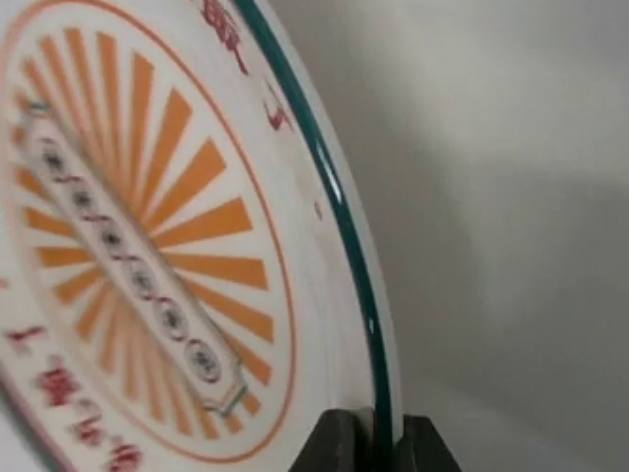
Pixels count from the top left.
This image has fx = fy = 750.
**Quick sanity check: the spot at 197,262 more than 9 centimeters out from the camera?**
yes

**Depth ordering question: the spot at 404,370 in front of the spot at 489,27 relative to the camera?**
no

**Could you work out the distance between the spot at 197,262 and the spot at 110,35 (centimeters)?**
Around 5.3 centimeters, point to point.

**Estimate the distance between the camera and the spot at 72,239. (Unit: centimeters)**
Around 21.2 centimeters.

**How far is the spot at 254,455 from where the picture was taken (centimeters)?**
It's 18.8 centimeters away.

